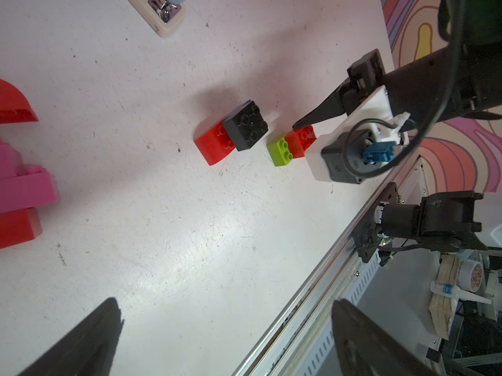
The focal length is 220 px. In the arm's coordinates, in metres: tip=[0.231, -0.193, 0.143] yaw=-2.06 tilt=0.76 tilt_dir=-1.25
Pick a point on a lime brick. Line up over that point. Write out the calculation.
Lime brick: at (281, 155)
Where the gripper would land: (148, 253)
Offset right in the image ≈ 0.163 m
Offset up in the image ≈ 0.102 m
Image right, in the arm's axes = (cos(yaw), sin(yaw)) = (cos(-2.06), sin(-2.06)) = (-0.470, -0.883)
Image up, in the arm's axes = (-sin(yaw), cos(yaw)) = (0.883, -0.470)
Move = offset right × image right + offset up × image up = 0.163 × (-0.470, -0.883) + 0.102 × (0.883, -0.470) = (0.013, -0.192) m
Target = tip + move = (0.231, -0.193) + (0.013, -0.192) = (0.244, -0.385) m
Length of the move = √(0.013² + (-0.192)²) = 0.192 m
Lined up before moving (within 0.02 m)? 0.192 ≥ 0.02, so no
